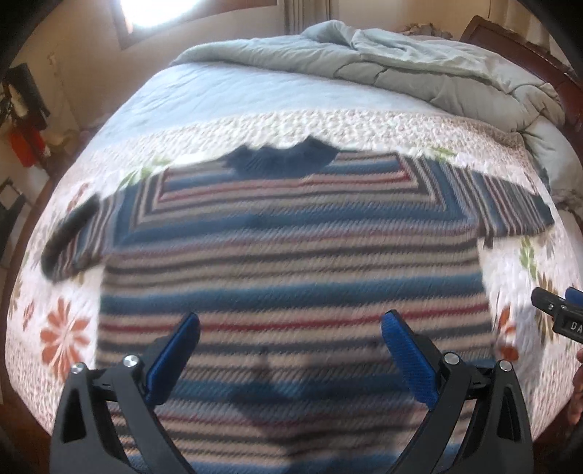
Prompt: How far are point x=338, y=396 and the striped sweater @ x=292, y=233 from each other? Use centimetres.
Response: 18.7 cm

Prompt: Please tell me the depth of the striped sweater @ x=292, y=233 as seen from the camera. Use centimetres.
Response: 26.5 cm

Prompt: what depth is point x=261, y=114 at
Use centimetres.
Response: 47.0 cm

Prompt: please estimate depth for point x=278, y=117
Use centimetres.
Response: 44.9 cm

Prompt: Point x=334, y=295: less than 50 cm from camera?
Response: yep

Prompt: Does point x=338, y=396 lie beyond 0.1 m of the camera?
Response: yep

